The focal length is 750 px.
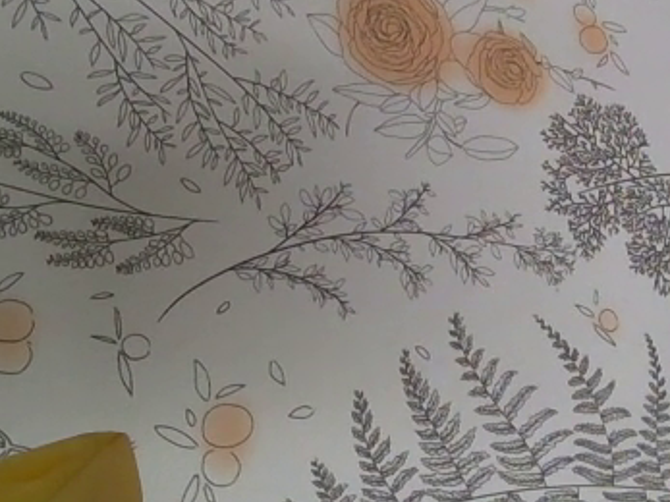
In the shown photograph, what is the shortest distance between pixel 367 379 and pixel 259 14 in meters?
0.11

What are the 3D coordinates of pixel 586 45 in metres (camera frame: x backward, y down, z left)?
(-0.261, -0.074, -0.091)

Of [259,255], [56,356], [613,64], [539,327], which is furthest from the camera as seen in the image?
[613,64]

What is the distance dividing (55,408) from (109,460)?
0.334 ft

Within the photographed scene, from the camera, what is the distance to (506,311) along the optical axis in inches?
9.02

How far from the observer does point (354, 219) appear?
21.8 cm

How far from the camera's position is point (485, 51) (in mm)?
246

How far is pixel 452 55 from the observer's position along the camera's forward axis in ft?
0.79

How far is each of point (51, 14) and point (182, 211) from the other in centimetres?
6.3

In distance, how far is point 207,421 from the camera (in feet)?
0.64

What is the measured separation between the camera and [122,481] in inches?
3.79

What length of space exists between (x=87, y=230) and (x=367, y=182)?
78 millimetres

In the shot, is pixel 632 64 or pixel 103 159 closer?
pixel 103 159

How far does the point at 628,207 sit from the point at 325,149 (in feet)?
0.36

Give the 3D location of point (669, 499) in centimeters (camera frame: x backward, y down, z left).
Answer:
(-23.5, 7.8, -10.5)

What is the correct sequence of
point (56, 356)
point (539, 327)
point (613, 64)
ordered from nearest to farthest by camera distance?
point (56, 356), point (539, 327), point (613, 64)

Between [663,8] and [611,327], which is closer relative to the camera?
[611,327]

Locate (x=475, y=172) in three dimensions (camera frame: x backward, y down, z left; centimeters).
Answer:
(-23.5, -2.5, -4.5)

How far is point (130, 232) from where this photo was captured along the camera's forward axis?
0.20m

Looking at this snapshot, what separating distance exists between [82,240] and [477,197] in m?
0.12

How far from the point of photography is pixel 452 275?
225mm

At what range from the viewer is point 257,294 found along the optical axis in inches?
8.08
